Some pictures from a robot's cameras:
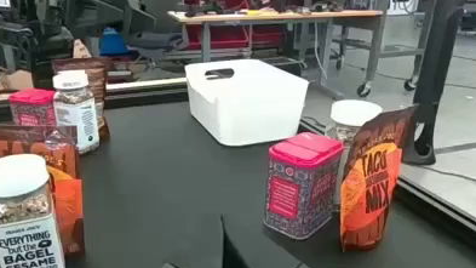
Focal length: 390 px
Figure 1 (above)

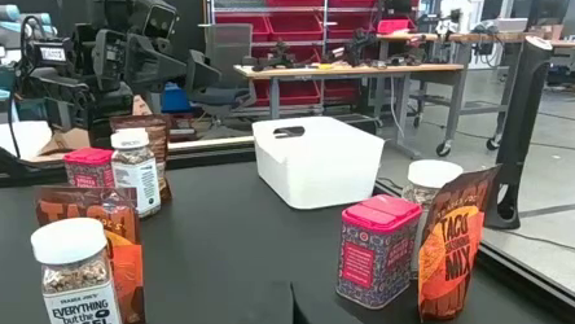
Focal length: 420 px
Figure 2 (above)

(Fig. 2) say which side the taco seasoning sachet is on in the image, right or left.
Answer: right
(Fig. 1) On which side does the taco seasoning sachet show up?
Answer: right
